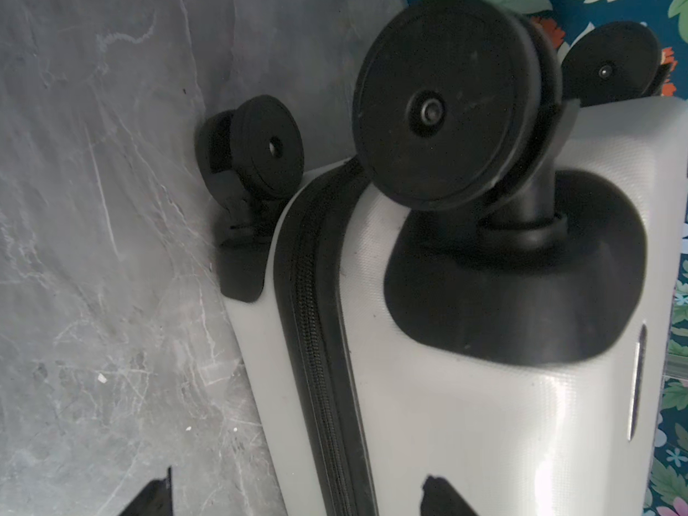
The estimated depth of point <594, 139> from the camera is 16.5 centimetres.
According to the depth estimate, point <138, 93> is 20.8 centimetres from the camera.
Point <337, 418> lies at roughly 18.0 centimetres from the camera.
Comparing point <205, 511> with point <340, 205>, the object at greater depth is point <205, 511>.
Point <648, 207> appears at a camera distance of 15.4 centimetres.
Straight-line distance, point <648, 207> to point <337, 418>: 15.1 centimetres.
